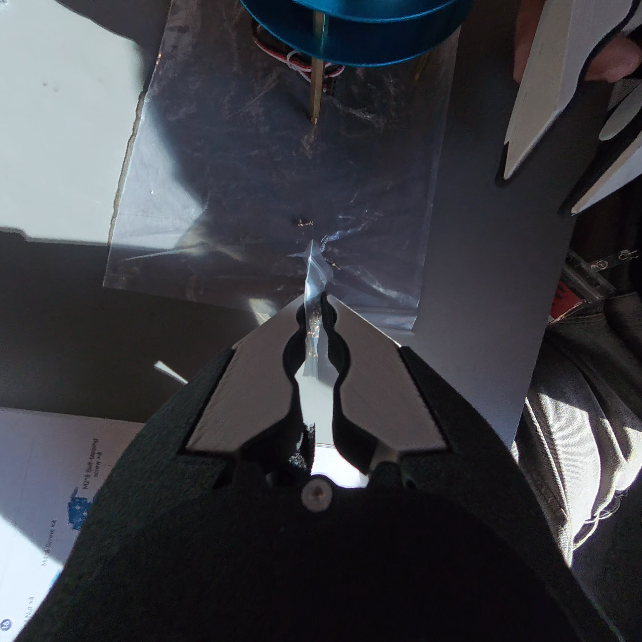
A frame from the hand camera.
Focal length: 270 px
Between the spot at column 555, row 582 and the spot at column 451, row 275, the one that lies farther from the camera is the spot at column 451, row 275.
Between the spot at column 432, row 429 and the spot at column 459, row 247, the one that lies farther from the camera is the spot at column 459, row 247.
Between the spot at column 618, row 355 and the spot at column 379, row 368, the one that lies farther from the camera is the spot at column 618, row 355.
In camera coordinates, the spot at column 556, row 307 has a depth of 31.7 centimeters.
